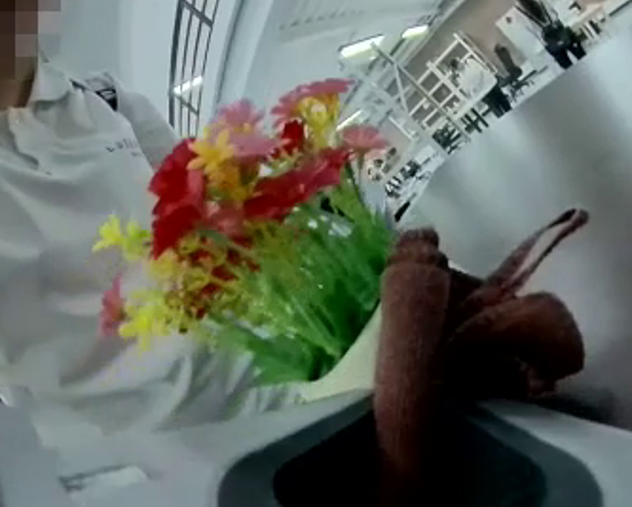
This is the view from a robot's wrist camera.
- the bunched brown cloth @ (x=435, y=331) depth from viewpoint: 7.6cm
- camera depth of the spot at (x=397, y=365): 8.0cm
